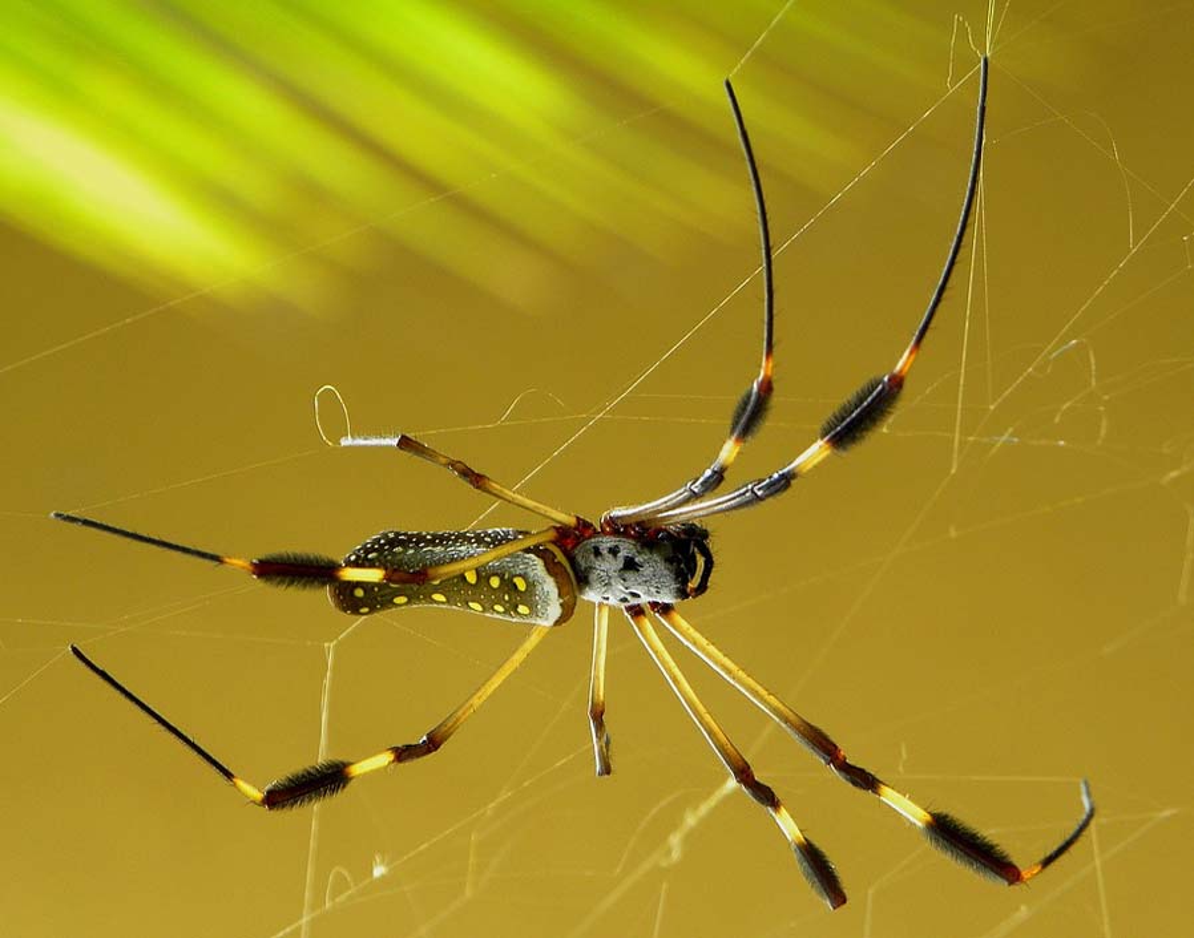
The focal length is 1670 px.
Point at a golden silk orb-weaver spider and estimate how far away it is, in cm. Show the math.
Pixel: (612, 575)
Endpoints: (77, 655), (1082, 783)
Span in pixels = sqrt((1082 - 77)^2 + (783 - 655)^2) = 1013 px
True span: about 9.3 cm
Depth = focal length * true span / span in pixels = 1670 * 9.3 / 1013 = 15.3 cm
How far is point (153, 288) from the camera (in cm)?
20.0
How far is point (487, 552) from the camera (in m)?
0.150
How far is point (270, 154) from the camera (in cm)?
20.2
